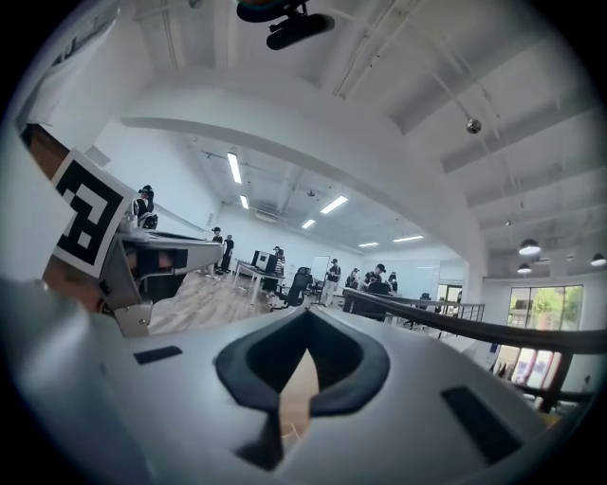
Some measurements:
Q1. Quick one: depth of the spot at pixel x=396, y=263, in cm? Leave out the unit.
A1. 474.0

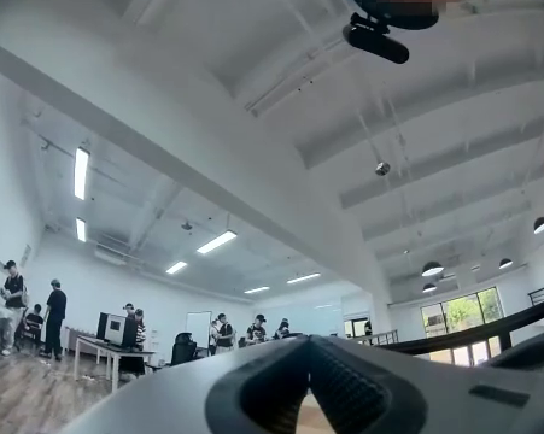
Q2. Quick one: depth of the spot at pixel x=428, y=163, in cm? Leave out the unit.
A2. 260.2

